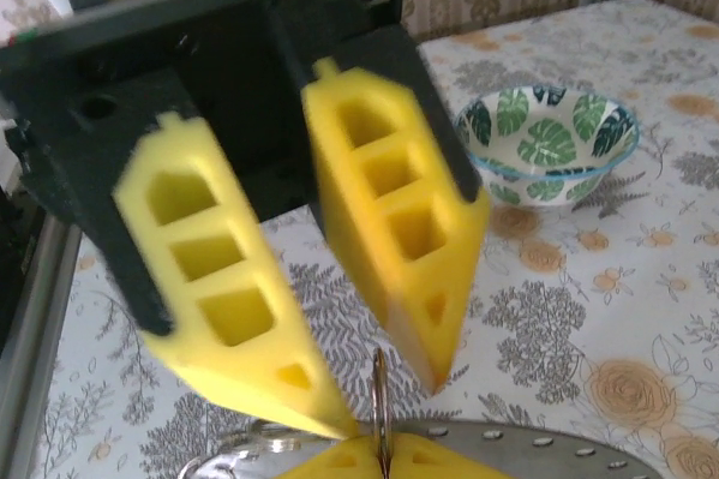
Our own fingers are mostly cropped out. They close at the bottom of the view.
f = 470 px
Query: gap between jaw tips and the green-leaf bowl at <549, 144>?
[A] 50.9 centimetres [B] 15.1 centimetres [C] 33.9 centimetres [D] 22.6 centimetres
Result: C
